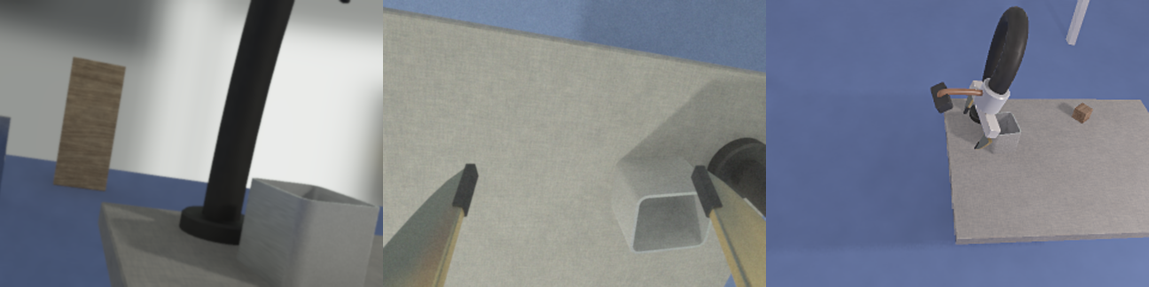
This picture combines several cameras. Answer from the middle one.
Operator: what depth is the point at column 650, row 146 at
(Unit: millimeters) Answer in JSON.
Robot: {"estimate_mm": 389}
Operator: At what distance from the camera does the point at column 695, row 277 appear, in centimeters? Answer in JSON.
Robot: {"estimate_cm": 52.4}
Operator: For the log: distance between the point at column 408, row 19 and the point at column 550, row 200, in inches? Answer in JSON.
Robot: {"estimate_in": 10.0}
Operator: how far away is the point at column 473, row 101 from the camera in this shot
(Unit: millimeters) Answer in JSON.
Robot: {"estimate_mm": 327}
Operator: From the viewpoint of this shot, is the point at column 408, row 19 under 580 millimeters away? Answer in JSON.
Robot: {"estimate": true}
